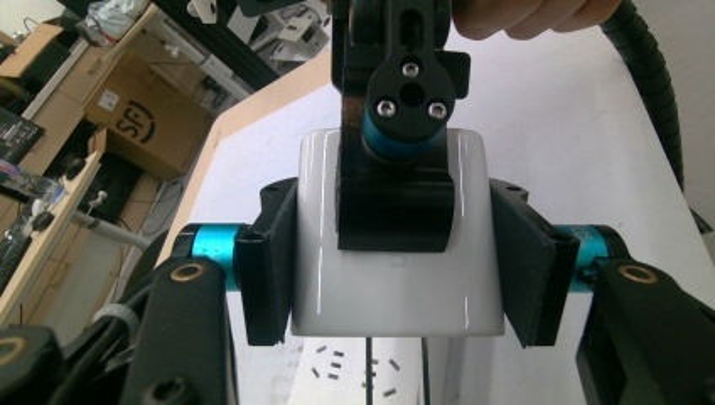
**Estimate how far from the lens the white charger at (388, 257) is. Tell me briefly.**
Around 91 mm.

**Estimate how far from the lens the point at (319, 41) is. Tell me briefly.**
Around 1970 mm.

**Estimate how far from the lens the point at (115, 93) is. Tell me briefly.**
Around 2152 mm.

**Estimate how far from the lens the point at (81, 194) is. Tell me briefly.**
Around 1259 mm.

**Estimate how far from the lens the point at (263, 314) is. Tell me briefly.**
Around 78 mm.

